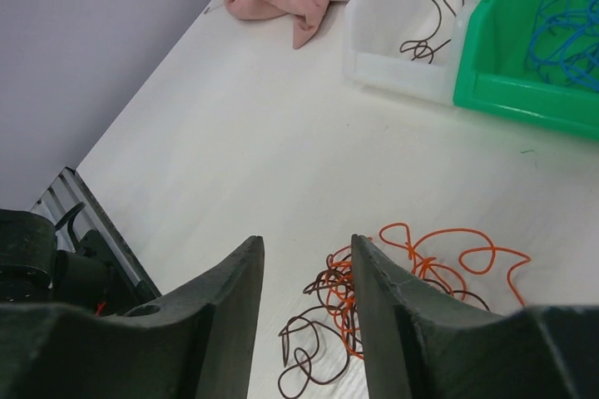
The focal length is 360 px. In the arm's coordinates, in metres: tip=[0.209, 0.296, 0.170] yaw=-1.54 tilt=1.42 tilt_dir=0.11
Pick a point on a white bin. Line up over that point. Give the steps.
White bin: pixel (385, 22)
Where the gripper would land: (403, 313)
Error right in the image ≈ 0.029 m (as if seen from straight overhead; perspective puts the point's pixel left of the landing spot)
Error up in the image ≈ 0.273 m
Image right, in the arm's axes = (cos(yaw), sin(yaw)) = (cos(-1.54), sin(-1.54)) = (0.031, -1.000)
Image up, in the arm's axes = (-sin(yaw), cos(yaw)) = (1.000, 0.031)
Move = error right × image right + error up × image up = 0.029 × (0.031, -1.000) + 0.273 × (1.000, 0.031) = (0.274, -0.021) m
New position = tip + move = (0.209, 0.296) + (0.274, -0.021) = (0.483, 0.275) m
Length of the move = √(0.274² + (-0.021)²) = 0.275 m
Lined up before the move (within 0.02 m)? 0.275 ≥ 0.02, so no
